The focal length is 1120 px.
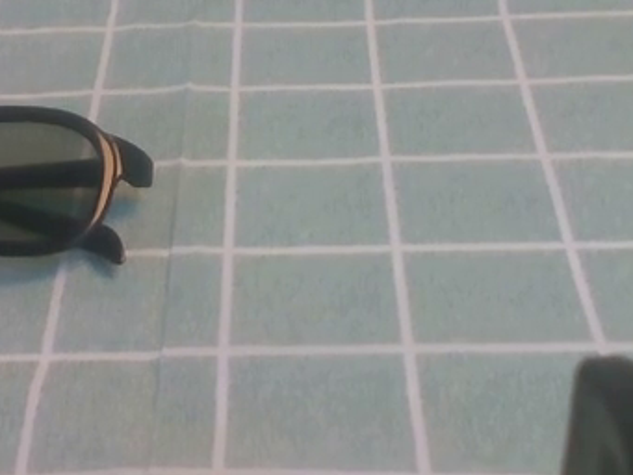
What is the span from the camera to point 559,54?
435mm

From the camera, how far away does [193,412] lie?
309 millimetres

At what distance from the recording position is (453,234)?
36.1 centimetres

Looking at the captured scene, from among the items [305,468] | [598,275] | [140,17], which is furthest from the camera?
[140,17]

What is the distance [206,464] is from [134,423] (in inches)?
0.99

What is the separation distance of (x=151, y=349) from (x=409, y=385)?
0.075 m

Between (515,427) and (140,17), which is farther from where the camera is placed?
(140,17)

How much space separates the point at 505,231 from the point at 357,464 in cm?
10.3

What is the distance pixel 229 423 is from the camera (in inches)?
12.04

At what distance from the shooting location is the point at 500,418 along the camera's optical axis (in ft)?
1.006

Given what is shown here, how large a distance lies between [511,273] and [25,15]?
9.52 inches

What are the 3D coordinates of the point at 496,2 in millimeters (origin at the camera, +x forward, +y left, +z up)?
(464, -72, 95)

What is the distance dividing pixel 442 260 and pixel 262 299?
0.189ft

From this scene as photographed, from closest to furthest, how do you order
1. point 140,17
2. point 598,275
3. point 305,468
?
1. point 305,468
2. point 598,275
3. point 140,17

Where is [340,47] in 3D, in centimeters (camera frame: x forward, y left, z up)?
(44.4, -0.9, 7.5)

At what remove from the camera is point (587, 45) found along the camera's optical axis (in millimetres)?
439

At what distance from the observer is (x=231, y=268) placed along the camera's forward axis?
0.352 m

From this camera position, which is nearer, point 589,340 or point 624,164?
point 589,340

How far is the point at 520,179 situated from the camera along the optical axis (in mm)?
381

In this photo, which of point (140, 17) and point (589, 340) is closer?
point (589, 340)

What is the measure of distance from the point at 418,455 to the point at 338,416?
24mm

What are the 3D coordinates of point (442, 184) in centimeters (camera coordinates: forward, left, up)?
(37.9, -4.2, 1.8)

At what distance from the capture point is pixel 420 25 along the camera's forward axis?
454 mm
